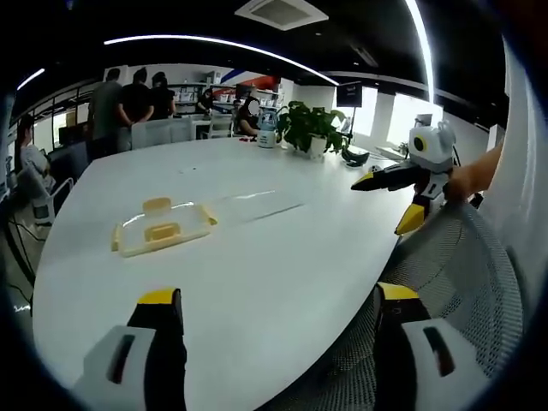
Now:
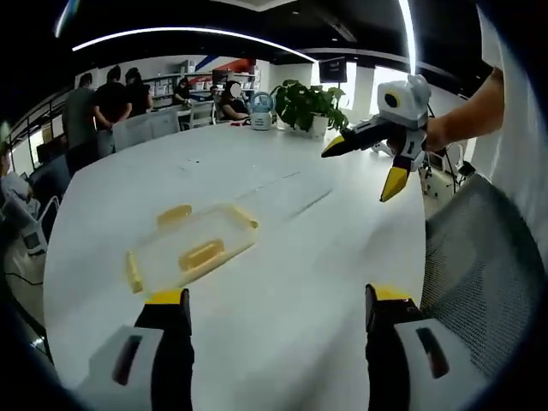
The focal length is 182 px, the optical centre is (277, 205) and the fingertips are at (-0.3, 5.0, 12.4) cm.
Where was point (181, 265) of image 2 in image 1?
[145, 236]
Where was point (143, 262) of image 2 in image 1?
[124, 232]
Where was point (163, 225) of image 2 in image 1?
[146, 210]
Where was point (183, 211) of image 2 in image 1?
[164, 203]
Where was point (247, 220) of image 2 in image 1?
[207, 216]
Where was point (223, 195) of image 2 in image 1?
[201, 196]
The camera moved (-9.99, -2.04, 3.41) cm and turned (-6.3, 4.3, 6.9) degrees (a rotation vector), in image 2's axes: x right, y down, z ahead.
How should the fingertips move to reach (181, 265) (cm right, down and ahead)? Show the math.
Match in image 1: (145, 236)
Lens distortion: too large to triangulate
Depth by eye ~ 17.5 cm
Right of the camera ~ -10.8 cm
Down from the camera ~ 6.8 cm
From the fingertips = (right, down, depth) - fingertips = (-10.8, 6.8, 17.5) - (-0.3, 5.0, 12.4) = (-10.5, 1.8, 5.1) cm
Between the fingers? no
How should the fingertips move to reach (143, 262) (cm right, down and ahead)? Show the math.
Match in image 1: (124, 232)
Lens distortion: too large to triangulate
Depth by eye ~ 19.2 cm
Right of the camera ~ -18.7 cm
Down from the camera ~ 7.9 cm
From the fingertips = (right, down, depth) - fingertips = (-18.7, 7.9, 19.2) - (-0.3, 5.0, 12.4) = (-18.4, 2.9, 6.8) cm
Between the fingers? no
